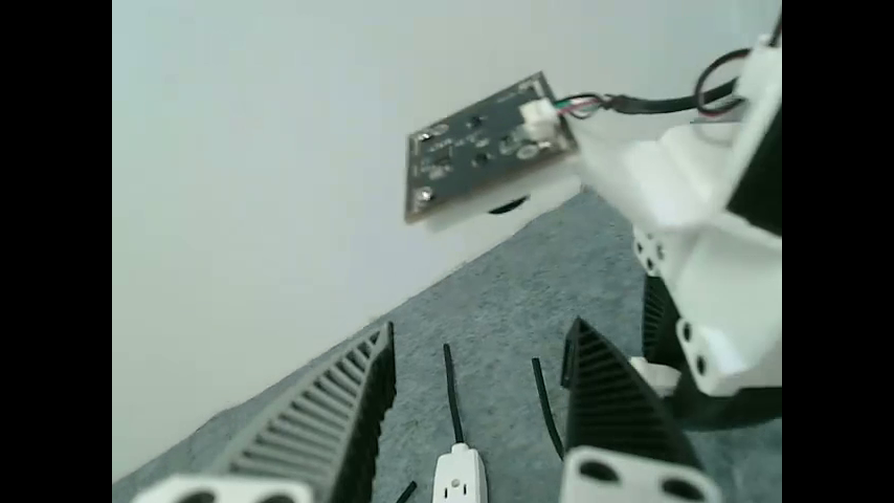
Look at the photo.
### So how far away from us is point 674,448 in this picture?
3.1in

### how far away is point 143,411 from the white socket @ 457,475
13.5in

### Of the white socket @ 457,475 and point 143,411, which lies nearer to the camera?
the white socket @ 457,475

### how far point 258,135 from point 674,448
17.3in

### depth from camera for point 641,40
23.1in

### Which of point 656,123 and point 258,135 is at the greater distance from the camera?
point 656,123

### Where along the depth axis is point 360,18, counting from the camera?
17.6in

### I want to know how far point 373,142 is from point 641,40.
14.4in

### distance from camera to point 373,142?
19.0in

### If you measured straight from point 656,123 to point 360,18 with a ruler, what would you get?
15.8in

